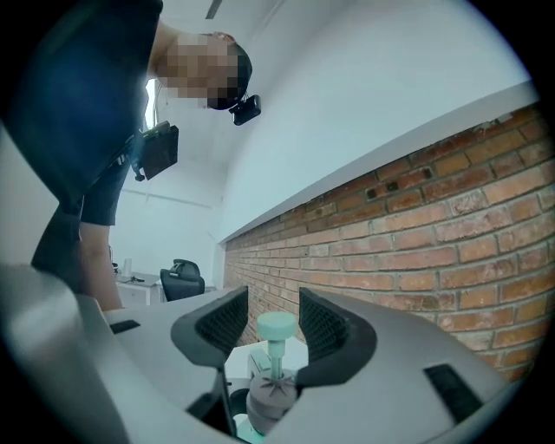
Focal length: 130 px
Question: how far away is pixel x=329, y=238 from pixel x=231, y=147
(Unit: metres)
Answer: 2.557 metres

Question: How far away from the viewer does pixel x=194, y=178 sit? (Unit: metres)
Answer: 2.427 metres

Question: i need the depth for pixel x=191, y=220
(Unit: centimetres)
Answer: 224.3 centimetres

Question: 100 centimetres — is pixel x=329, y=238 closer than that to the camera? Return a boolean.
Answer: True

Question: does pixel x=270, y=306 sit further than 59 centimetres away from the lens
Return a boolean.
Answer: True

